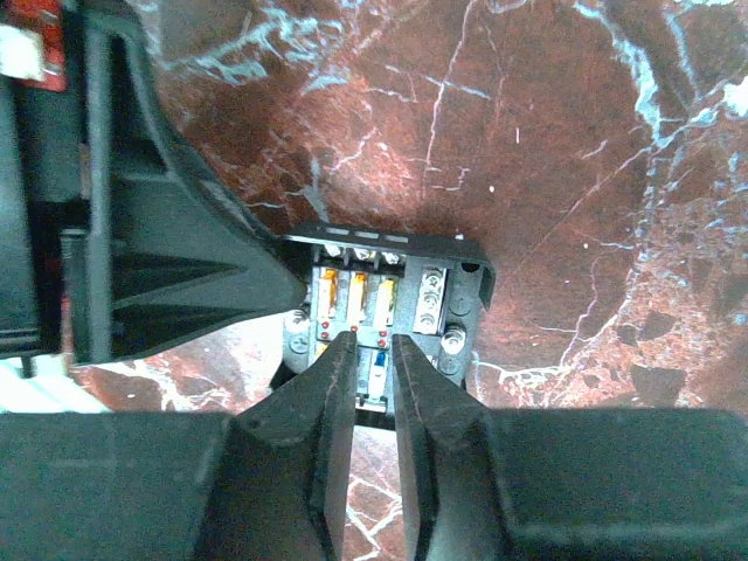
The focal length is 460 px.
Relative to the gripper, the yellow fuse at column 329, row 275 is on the left.
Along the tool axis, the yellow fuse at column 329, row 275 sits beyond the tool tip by 4.0 cm.
